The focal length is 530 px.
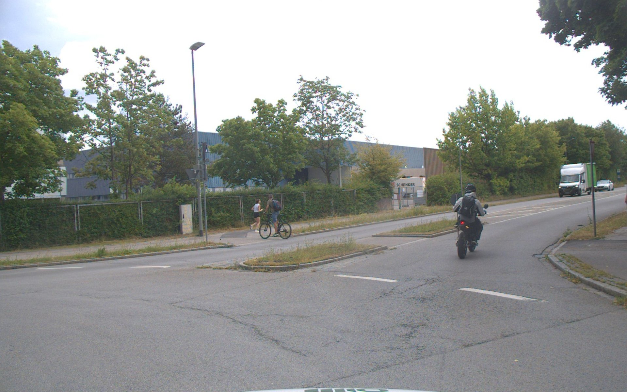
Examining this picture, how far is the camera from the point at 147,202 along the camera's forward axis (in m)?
26.4

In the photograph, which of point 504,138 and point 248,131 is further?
point 504,138

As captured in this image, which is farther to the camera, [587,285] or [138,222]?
[138,222]

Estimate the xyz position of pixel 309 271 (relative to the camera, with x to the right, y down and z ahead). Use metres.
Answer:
(-0.21, 1.73, 12.19)

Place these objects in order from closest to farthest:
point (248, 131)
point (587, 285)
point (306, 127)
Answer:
point (587, 285), point (248, 131), point (306, 127)

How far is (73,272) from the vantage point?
559 inches

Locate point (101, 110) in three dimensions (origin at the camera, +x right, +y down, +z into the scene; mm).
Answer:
(-11365, -4127, 27614)

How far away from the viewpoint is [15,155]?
70.3ft

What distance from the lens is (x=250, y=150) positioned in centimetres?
3089

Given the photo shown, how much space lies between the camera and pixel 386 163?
138 feet

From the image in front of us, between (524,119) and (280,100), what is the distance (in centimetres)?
3863

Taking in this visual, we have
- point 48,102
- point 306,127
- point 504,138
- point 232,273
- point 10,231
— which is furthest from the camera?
point 504,138

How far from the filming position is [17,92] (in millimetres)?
21924

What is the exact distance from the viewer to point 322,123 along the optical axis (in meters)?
38.4

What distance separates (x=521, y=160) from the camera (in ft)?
194

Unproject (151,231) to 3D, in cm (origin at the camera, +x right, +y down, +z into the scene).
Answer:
(-838, 186, 2644)

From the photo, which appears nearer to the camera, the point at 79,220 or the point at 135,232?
the point at 79,220

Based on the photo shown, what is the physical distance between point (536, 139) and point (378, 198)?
3257 centimetres

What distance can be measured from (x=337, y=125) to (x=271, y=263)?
23229 millimetres

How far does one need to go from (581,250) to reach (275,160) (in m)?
21.7

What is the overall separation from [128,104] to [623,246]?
2419cm

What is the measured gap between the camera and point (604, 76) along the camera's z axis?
21.6m

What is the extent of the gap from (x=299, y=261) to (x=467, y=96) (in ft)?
159
